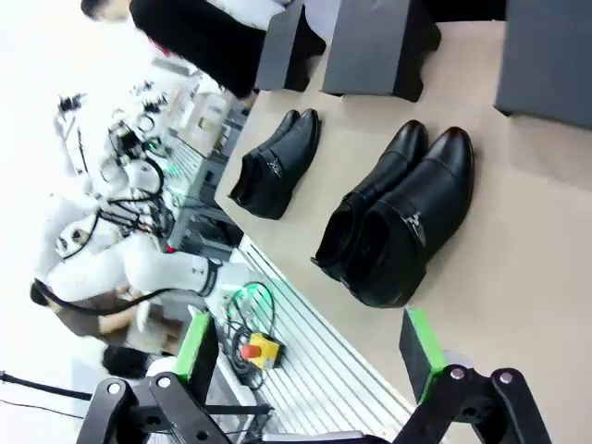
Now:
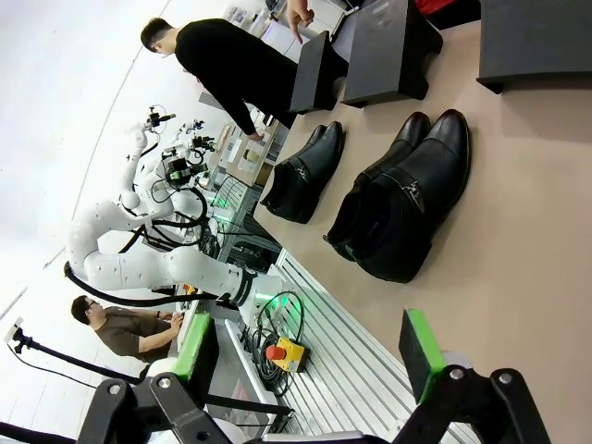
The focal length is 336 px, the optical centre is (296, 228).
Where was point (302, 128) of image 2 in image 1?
[269, 106]
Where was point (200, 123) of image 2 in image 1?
[150, 84]
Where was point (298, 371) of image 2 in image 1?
[273, 367]
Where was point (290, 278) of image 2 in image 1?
[257, 267]
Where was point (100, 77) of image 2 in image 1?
[49, 43]
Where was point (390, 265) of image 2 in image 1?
[387, 296]
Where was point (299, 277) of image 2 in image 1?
[266, 266]
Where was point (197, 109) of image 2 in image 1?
[148, 73]
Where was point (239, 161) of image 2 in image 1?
[193, 128]
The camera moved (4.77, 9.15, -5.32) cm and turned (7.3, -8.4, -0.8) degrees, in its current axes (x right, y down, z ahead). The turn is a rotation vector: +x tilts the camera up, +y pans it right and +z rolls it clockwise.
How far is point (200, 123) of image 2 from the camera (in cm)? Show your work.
Match in image 1: (150, 84)
Lens distortion: too large to triangulate
Depth ≈ 398.9 cm
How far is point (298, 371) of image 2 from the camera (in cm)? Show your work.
Match in image 1: (273, 367)
Lens distortion: too large to triangulate
Depth ≈ 85.5 cm
